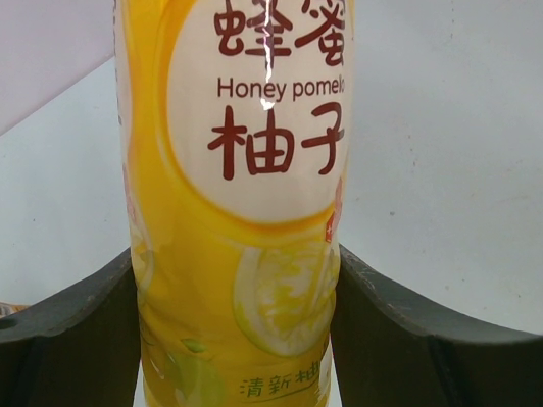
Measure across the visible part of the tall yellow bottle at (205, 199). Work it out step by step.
True span ≈ 5.2 cm
Endpoints: (128, 199), (341, 199)
Apparent span = 341 - 128 = 213 px
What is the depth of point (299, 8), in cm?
7.9
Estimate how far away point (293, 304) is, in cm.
9.8
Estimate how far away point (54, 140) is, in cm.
64.4
